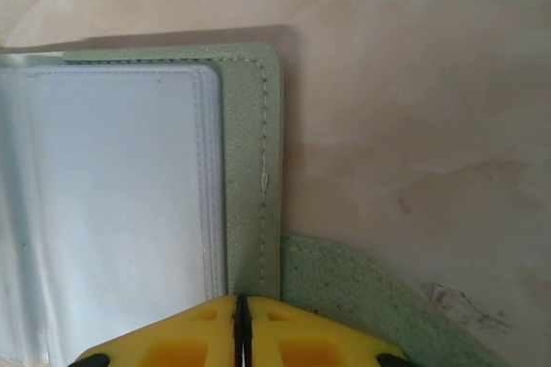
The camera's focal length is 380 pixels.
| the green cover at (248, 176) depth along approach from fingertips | 0.6 cm |
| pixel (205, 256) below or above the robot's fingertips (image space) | above |
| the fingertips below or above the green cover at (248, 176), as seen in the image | below |
